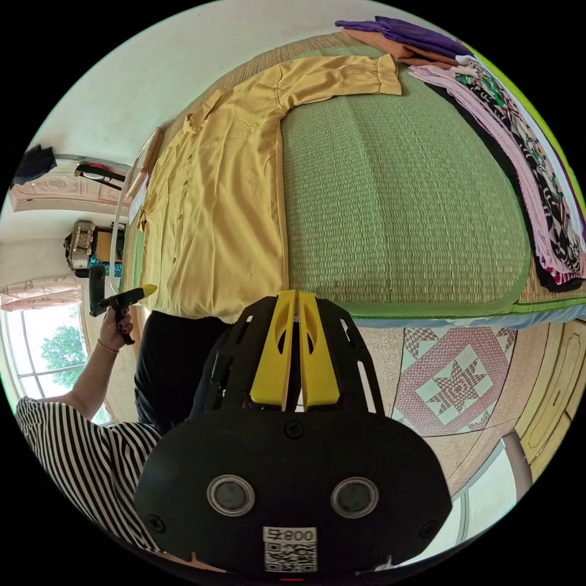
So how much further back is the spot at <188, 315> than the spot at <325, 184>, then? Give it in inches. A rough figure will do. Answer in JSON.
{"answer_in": 7}
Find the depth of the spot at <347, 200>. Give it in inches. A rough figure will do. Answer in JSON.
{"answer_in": 8}
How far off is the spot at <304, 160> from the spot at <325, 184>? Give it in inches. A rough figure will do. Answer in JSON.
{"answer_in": 3}
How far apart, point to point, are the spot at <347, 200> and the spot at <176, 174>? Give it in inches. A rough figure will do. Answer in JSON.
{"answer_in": 24}
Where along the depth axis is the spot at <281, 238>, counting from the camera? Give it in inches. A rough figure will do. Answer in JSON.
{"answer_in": 9}
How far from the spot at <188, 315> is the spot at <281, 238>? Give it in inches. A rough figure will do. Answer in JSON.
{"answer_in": 13}
